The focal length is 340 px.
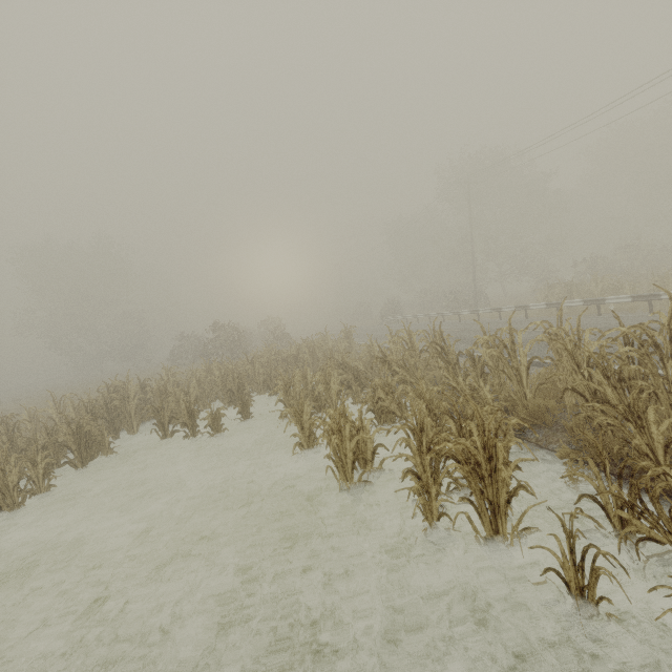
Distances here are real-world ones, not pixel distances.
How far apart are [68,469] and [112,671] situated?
819 centimetres

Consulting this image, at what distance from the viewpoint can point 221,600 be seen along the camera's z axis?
442 cm

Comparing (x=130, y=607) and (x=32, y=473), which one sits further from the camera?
(x=32, y=473)

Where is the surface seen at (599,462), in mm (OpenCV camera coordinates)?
(3694, 1777, 4719)

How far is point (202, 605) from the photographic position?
440 cm

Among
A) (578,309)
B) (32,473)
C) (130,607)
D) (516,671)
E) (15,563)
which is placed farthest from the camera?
(578,309)

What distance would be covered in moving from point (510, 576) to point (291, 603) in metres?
2.63

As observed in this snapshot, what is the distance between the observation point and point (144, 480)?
8.66 metres

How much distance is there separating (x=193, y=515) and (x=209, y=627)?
117 inches

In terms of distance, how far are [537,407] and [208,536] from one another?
240 inches

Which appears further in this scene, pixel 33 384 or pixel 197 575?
pixel 33 384

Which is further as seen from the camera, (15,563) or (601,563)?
(15,563)

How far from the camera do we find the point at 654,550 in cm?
371

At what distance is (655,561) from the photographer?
3.64m

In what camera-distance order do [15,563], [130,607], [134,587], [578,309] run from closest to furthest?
1. [130,607]
2. [134,587]
3. [15,563]
4. [578,309]

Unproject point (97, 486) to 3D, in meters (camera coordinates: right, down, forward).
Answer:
(-6.13, 3.87, 8.62)

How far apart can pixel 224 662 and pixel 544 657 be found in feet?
10.4

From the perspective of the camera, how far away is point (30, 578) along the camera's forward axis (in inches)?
223

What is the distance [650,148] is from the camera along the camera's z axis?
33.7 meters

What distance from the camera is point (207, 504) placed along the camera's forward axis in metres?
7.02

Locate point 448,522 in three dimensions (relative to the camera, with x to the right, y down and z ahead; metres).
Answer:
(1.69, 2.80, 5.04)

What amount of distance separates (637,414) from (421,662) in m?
3.35
